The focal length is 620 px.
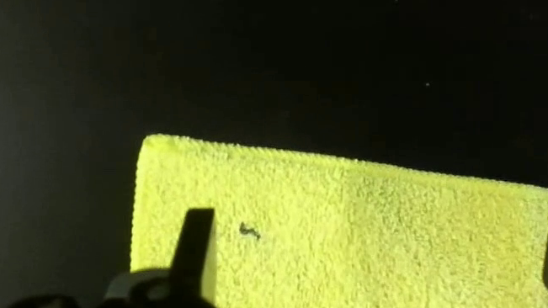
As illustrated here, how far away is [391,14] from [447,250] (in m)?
0.096

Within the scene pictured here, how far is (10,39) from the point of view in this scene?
9.21 inches

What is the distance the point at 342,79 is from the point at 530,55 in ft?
0.258

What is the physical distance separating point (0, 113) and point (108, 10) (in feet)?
0.188

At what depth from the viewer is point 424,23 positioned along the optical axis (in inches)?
9.79

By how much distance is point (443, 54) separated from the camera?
250 millimetres

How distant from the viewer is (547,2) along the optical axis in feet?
0.825

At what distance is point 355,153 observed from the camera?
0.250m

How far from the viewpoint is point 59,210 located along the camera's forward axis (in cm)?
24.1

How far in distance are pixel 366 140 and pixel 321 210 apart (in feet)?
0.113

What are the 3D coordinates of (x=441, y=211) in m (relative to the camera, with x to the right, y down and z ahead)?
(0.066, 0.023, 0.245)

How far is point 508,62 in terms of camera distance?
25.3 cm

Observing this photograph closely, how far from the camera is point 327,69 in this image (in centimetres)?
24.7

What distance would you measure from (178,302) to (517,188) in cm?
17.8

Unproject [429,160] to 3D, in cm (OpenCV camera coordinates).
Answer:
(6.4, 0.3, 25.4)

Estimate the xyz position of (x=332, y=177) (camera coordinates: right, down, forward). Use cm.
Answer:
(2.3, 0.9, 24.3)

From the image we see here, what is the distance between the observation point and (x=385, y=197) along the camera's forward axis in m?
0.244

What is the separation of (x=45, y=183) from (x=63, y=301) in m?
0.142
